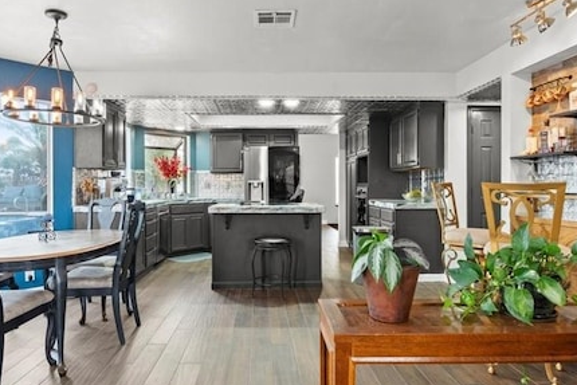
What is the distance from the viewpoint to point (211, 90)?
4.70 meters

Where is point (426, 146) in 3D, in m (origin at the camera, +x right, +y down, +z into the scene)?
(1.75, -0.59, 5.22)

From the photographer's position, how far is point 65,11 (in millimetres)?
2990

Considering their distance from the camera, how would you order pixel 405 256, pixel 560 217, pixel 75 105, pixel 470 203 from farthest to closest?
pixel 470 203, pixel 75 105, pixel 560 217, pixel 405 256

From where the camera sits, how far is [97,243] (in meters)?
2.87

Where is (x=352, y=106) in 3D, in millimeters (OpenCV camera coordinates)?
(831, -1133, 5334)

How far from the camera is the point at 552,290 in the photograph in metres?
1.24

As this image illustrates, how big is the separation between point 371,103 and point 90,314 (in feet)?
12.9

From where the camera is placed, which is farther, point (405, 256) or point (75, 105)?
point (75, 105)

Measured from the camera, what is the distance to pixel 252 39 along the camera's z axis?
3657mm

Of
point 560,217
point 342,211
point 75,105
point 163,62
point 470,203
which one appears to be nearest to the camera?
point 560,217

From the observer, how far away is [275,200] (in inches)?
241

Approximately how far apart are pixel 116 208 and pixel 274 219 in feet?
5.56

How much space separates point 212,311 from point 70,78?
3169 mm

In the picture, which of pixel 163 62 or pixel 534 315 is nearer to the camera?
pixel 534 315

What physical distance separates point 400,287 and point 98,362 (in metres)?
2.29

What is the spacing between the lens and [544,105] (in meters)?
3.77

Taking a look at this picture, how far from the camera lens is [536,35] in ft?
11.5

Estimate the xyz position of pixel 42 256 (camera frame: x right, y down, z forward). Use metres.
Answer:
(-1.49, 0.39, 2.42)

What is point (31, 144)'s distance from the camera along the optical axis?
445cm

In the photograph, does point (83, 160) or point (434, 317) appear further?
point (83, 160)

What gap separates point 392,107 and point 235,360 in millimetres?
3927

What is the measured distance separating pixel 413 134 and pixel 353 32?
2217mm
